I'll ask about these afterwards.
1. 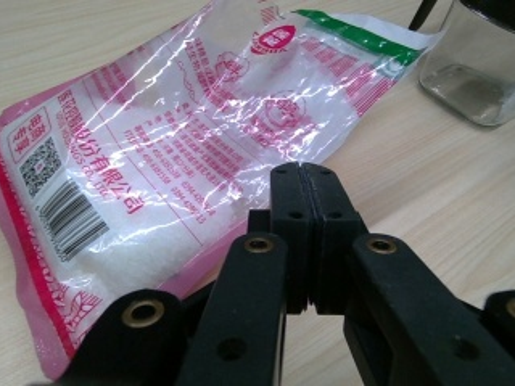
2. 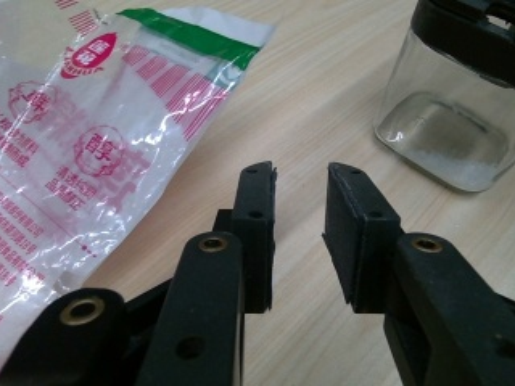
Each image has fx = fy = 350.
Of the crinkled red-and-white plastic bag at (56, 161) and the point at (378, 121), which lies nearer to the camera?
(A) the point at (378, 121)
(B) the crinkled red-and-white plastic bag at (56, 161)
B
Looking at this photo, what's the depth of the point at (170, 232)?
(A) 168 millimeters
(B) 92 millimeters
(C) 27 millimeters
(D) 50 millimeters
A
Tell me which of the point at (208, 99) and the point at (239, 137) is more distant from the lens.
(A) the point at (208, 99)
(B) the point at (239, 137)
B
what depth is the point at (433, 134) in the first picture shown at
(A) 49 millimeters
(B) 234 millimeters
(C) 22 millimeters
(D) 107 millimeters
B
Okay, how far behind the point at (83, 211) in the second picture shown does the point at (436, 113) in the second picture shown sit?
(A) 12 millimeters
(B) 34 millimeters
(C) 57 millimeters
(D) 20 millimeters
B
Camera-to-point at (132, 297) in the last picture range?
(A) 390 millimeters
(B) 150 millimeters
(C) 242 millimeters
B
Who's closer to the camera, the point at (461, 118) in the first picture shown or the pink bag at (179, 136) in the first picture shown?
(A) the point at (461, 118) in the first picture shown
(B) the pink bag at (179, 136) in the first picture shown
B
